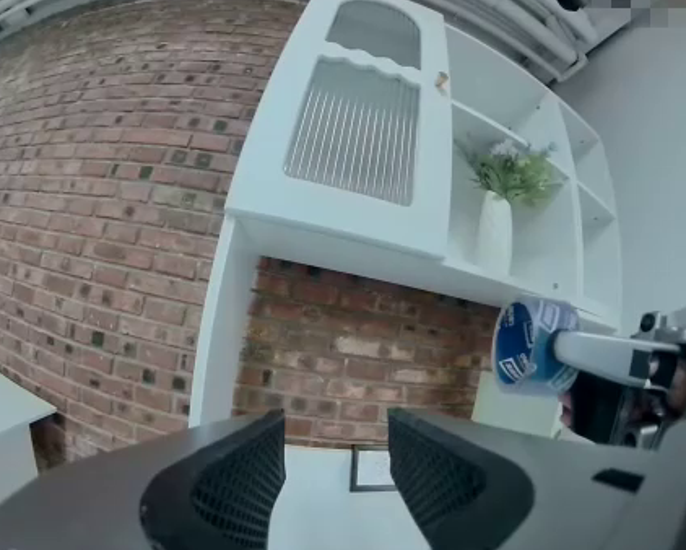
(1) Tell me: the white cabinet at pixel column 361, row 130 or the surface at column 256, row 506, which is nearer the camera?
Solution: Going with the surface at column 256, row 506.
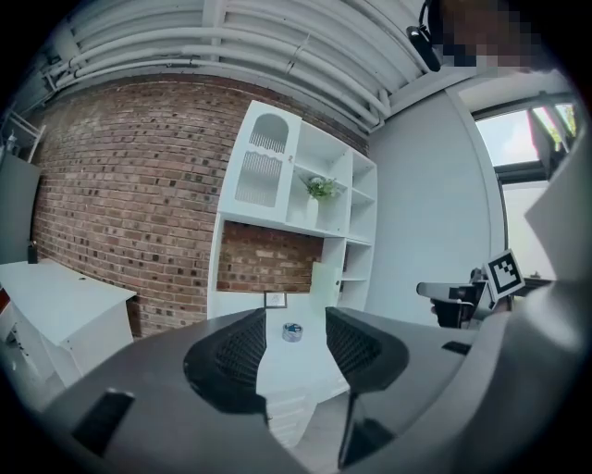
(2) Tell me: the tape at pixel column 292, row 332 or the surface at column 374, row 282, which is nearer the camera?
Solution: Going with the tape at pixel column 292, row 332.
